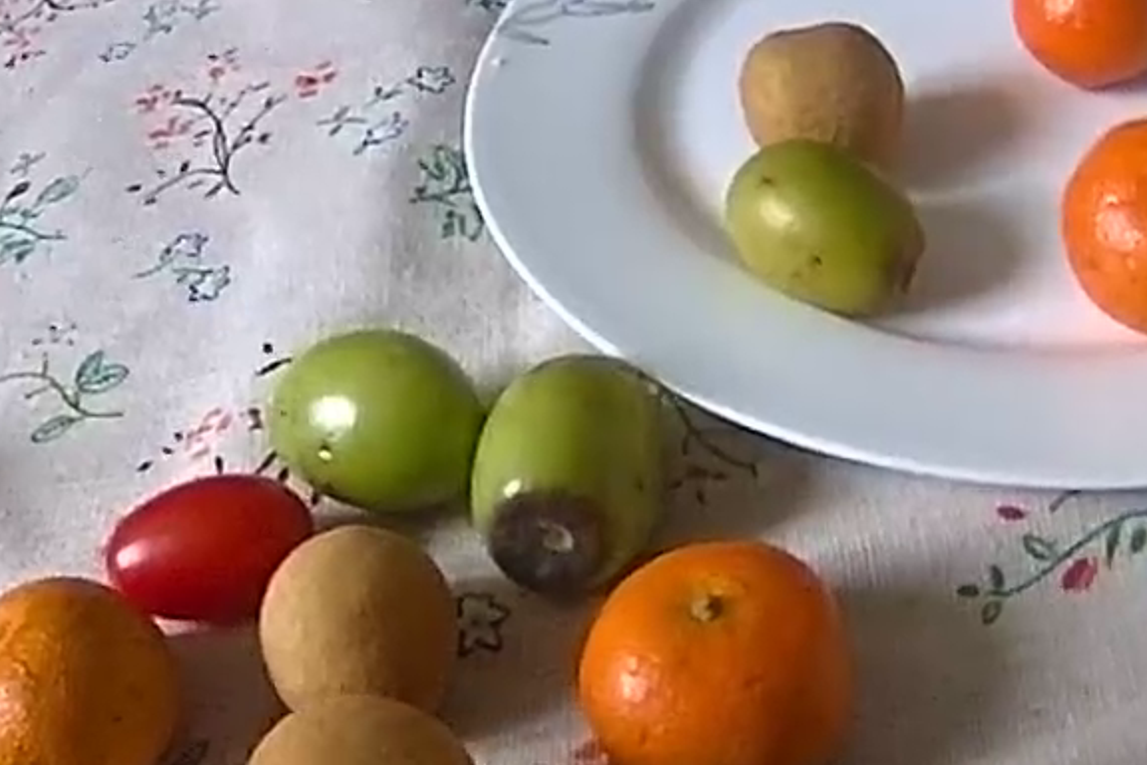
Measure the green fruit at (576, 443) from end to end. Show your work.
Real span ≈ 3.3 cm
Edge pixels: (547, 593), (594, 355)
Span in the image = sqrt((594 - 547)^2 + (593 - 355)^2) = 243 px
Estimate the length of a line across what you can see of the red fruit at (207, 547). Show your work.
Real span ≈ 2.1 cm
Edge pixels: (207, 479), (207, 624)
Span in the image = 624 - 479 = 145 px
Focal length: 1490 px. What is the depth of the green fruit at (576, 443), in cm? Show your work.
Depth = focal length * real span / span in the image = 1490 * 3.3 / 243 = 20.2 cm
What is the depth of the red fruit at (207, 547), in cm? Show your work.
Depth = focal length * real span / span in the image = 1490 * 2.1 / 145 = 21.6 cm
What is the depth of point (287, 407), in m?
0.22
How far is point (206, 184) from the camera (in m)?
0.31
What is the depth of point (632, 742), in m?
0.17
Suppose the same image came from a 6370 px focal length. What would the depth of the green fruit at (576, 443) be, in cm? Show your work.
Depth = focal length * real span / span in the image = 6370 * 3.3 / 243 = 86.5 cm
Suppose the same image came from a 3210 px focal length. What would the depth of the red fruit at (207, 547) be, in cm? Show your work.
Depth = focal length * real span / span in the image = 3210 * 2.1 / 145 = 46.5 cm
